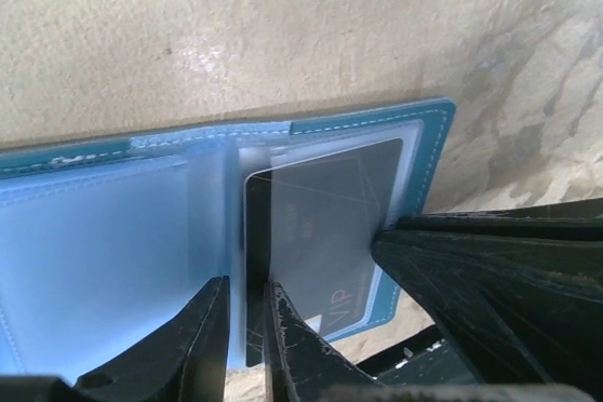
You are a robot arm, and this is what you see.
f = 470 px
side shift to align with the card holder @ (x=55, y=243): 4.9 cm left.
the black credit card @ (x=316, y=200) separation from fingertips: 3.6 cm.
